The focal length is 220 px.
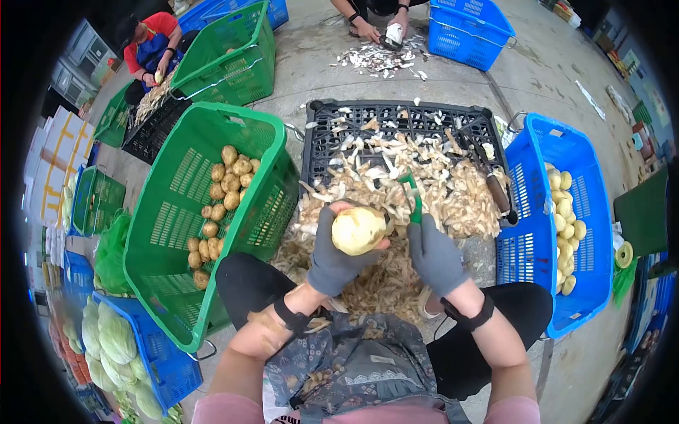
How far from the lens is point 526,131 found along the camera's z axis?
0.464 m

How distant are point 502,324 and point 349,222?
26.8 cm

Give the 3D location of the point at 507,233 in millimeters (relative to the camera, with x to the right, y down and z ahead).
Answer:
(551, 74, 633)

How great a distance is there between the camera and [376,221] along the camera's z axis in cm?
25.3

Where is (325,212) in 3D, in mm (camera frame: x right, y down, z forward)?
(-33, 0, 259)

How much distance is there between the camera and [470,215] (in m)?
0.466

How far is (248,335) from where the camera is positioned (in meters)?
0.258

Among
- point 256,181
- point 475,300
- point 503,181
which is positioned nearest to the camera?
point 475,300

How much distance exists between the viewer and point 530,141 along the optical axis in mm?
444

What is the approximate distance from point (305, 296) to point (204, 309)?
303 millimetres

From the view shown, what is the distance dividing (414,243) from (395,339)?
314 millimetres

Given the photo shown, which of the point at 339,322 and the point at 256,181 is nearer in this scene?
the point at 256,181

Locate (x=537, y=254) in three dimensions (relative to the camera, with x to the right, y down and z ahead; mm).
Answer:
(528, 119, 446)

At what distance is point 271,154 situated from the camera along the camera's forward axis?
43.7 centimetres

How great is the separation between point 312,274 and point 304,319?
7.8 cm

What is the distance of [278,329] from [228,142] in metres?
0.742

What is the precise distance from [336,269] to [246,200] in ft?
0.885

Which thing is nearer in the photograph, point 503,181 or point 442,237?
point 442,237

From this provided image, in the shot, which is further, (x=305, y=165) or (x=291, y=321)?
(x=305, y=165)

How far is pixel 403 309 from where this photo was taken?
68.3cm

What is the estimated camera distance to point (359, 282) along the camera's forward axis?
2.165ft

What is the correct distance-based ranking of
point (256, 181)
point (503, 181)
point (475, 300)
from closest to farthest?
point (475, 300) → point (256, 181) → point (503, 181)

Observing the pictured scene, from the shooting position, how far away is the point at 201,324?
360mm
